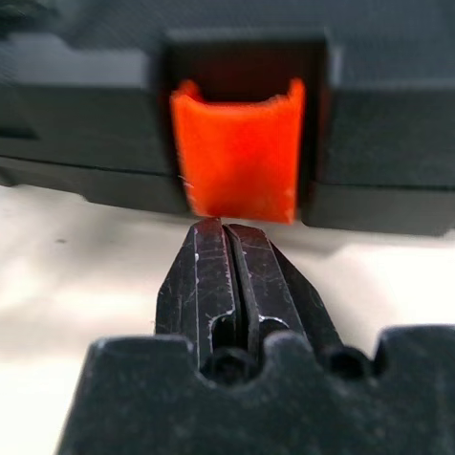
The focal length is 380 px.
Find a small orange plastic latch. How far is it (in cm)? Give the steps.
Location: (238, 148)
Endpoints: (179, 151), (299, 151)
Size in pixels = 299 - 179 = 120 px
True size ≈ 2.8 cm
Depth = focal length · true size / size in pixels = 380 · 2.8 / 120 = 8.9 cm
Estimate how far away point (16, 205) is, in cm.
15.0
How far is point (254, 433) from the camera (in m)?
0.041
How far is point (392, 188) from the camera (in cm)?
8.8
